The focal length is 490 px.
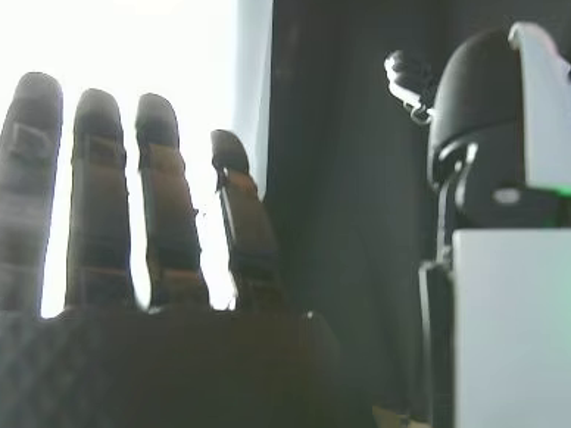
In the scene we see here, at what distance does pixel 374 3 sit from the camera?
79.3cm

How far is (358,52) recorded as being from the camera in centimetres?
81.1

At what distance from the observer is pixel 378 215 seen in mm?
862

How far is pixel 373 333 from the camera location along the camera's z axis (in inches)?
35.34

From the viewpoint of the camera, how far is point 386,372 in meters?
0.901

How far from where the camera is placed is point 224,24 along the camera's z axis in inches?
25.82

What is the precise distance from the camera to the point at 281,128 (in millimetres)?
851

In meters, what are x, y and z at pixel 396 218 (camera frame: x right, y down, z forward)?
(0.191, 0.009, 0.857)

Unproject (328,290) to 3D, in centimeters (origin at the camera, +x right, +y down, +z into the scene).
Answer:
(8.0, 14.2, 90.4)

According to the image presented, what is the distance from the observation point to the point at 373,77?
2.676ft

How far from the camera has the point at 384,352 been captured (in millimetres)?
898

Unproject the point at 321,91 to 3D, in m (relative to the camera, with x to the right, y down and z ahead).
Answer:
(0.058, -0.199, 0.831)

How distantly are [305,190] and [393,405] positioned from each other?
43.7cm
